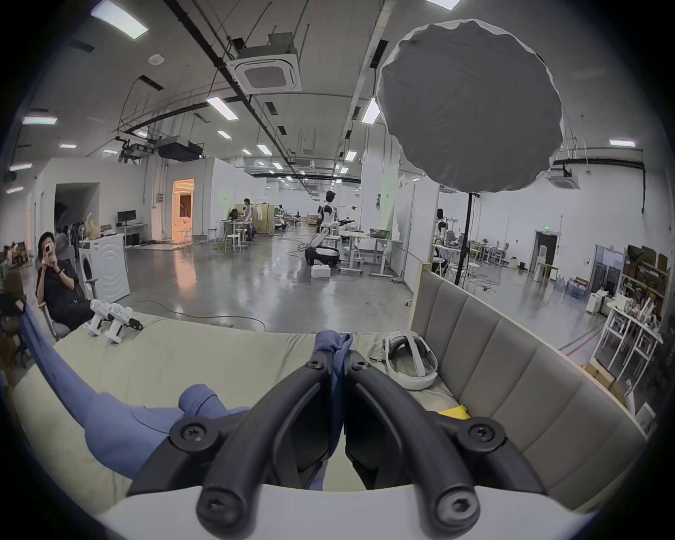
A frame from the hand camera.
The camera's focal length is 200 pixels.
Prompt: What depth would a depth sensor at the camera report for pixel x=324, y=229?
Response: ~4.00 m

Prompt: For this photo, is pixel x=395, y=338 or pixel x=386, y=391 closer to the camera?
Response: pixel x=386, y=391

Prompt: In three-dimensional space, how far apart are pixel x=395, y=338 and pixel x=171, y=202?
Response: ~8.07 m

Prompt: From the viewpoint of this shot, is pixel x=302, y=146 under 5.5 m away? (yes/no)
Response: no

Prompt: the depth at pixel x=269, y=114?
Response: ~5.28 m

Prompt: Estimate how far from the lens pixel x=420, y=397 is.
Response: ~0.57 m

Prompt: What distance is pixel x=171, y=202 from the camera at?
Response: ~5.24 m

